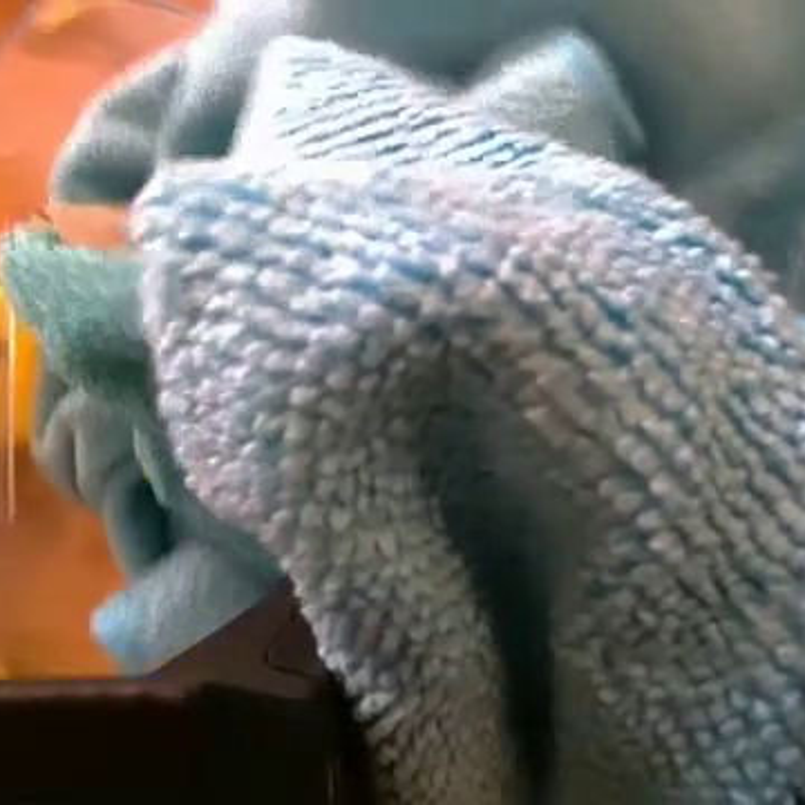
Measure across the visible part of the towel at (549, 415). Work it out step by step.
Actual size ≈ 4.5 cm
Edge pixels: (293, 578), (763, 280)
Size in pixels = √((763 − 293)² + (578 − 280)²) = 557 px
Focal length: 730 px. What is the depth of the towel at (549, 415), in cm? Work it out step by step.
Depth = focal length × actual size ÷ size in pixels = 730 × 4.5 ÷ 557 = 5.9 cm
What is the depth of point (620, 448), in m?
0.06
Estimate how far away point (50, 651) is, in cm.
28.8
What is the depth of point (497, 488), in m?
0.06
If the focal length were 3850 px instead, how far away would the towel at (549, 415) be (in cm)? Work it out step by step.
Depth = focal length × actual size ÷ size in pixels = 3850 × 4.5 ÷ 557 = 31.1 cm
